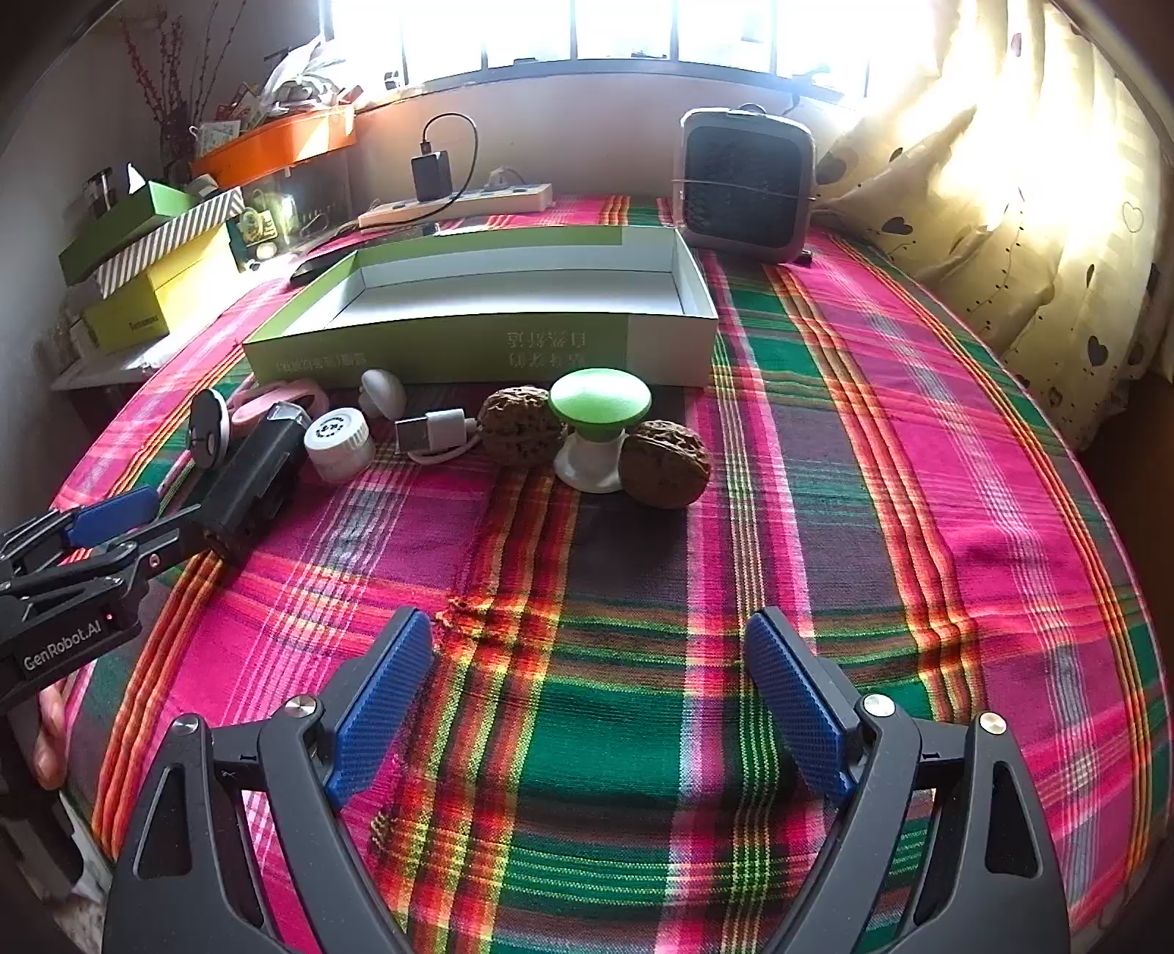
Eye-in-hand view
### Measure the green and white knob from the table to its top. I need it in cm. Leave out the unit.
3.1

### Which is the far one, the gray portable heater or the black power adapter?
black power adapter

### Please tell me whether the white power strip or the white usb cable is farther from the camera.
white power strip

